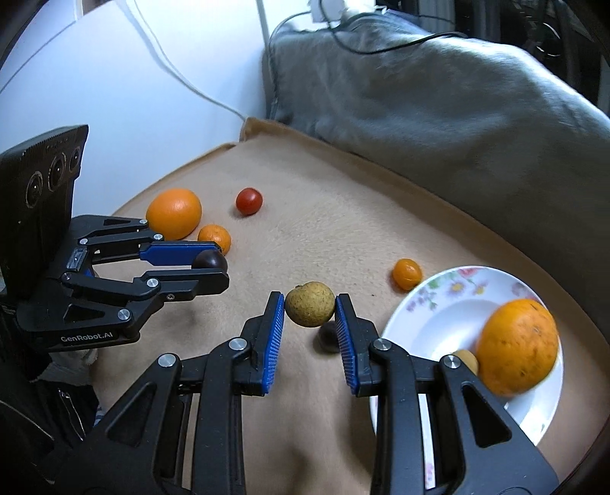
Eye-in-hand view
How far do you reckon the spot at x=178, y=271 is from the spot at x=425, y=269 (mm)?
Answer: 199mm
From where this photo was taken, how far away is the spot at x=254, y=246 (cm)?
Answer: 24.3cm
